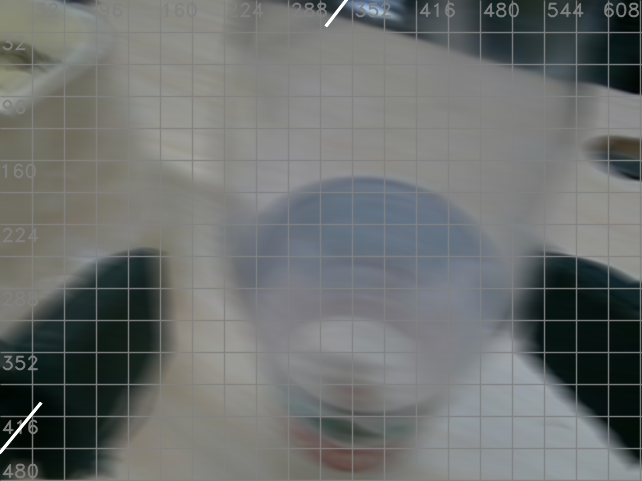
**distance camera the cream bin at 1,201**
124 mm

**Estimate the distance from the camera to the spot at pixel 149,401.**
209 mm

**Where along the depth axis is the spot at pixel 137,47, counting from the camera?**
411 mm

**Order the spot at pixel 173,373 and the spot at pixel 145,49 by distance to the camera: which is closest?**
the spot at pixel 173,373

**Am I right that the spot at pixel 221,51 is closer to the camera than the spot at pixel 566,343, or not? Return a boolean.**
false

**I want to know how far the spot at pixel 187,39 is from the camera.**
419 mm

